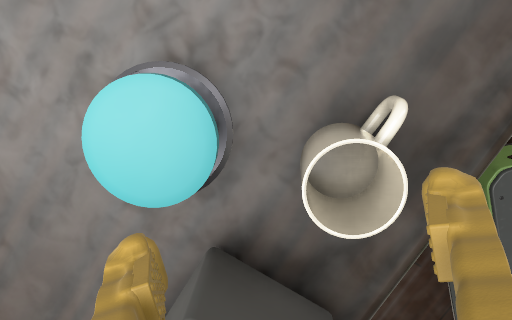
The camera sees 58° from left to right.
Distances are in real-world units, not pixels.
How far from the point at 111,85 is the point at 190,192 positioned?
0.105m

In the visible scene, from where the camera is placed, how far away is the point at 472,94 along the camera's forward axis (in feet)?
1.292

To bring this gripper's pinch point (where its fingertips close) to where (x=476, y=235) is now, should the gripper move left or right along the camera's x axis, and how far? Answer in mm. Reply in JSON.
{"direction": "right", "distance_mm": 45}

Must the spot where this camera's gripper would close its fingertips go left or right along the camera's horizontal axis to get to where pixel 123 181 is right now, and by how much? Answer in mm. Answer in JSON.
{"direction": "left", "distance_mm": 120}

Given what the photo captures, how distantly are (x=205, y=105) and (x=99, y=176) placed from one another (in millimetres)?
106

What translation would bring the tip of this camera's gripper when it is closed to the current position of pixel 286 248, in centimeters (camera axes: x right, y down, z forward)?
(1.7, 5.8, 26.7)

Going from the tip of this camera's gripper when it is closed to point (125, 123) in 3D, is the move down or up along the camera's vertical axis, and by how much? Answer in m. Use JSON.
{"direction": "up", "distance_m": 0.055}

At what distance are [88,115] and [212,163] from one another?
0.105m

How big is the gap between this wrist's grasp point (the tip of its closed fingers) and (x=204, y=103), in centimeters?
21.2

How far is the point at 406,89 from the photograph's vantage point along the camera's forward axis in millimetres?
396

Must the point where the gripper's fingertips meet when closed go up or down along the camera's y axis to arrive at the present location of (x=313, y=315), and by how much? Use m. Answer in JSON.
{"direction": "down", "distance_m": 0.116}

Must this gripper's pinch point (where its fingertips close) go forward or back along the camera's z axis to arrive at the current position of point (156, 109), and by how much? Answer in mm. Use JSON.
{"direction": "forward", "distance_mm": 187}

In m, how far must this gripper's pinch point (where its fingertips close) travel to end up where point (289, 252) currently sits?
0.275

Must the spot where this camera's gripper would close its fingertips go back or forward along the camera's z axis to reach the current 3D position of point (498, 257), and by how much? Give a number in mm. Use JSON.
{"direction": "back", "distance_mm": 66}

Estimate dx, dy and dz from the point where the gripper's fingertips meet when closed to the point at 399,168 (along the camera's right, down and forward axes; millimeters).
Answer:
(90, -21, 155)

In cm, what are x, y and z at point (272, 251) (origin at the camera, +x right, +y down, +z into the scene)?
(1.6, 8.8, 43.9)

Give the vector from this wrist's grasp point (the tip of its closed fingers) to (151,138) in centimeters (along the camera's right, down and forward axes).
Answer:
(-9.5, -4.4, 19.3)

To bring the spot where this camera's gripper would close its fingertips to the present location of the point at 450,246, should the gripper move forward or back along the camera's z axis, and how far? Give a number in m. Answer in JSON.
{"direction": "back", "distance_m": 0.046}

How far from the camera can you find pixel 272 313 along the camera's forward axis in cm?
38.4

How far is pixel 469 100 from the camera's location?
1.297ft
